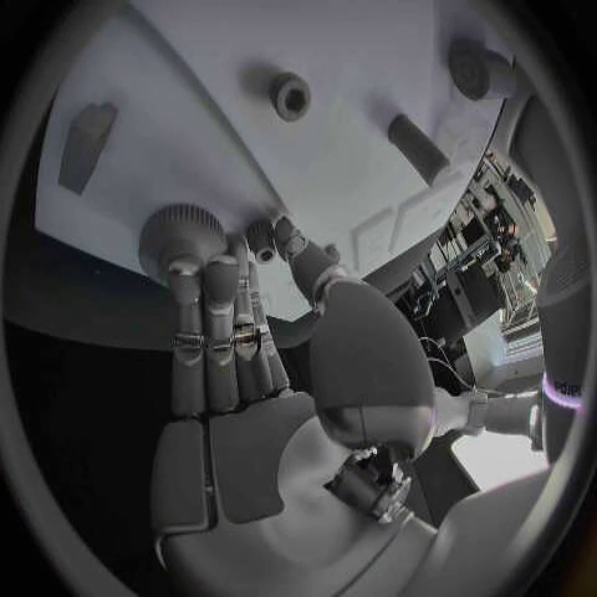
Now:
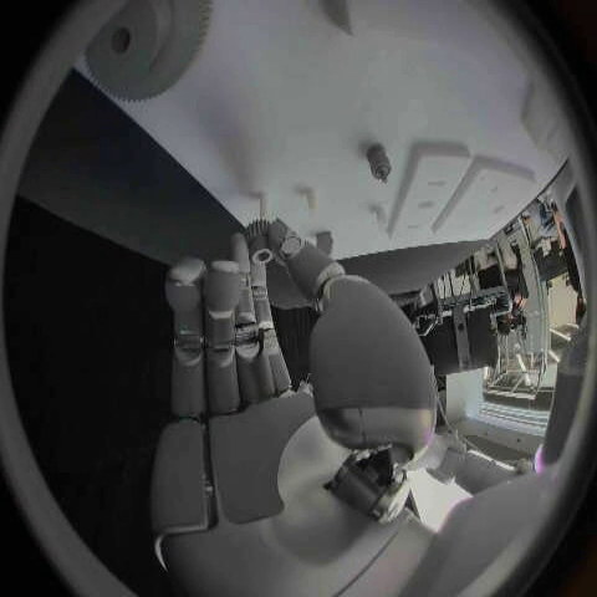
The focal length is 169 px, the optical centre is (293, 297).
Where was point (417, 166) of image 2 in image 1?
[358, 241]
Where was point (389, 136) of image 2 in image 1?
[335, 236]
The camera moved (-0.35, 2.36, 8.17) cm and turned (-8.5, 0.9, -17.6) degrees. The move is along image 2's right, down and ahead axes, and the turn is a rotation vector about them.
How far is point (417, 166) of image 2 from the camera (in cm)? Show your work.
Same point in image 1: (358, 241)
Lens distortion: too large to triangulate
Estimated depth ≈ 8.7 cm
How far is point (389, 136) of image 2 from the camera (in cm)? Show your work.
Same point in image 1: (335, 236)
Lens distortion: too large to triangulate
Estimated depth ≈ 7.9 cm
